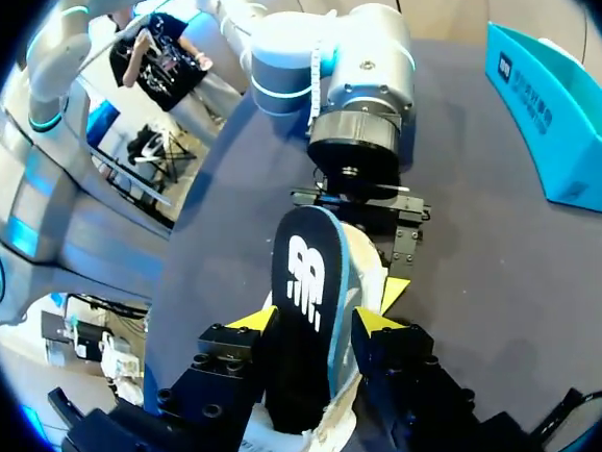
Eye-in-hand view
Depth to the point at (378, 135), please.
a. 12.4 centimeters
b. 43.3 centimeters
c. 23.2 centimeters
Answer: a
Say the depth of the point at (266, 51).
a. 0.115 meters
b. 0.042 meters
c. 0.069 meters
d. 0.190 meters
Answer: d
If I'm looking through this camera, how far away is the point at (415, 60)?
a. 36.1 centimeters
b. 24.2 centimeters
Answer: a
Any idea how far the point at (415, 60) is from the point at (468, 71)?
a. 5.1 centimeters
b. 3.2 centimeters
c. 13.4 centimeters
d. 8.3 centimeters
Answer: c
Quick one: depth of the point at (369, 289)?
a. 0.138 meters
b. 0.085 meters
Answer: a
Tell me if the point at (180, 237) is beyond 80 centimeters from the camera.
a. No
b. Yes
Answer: a
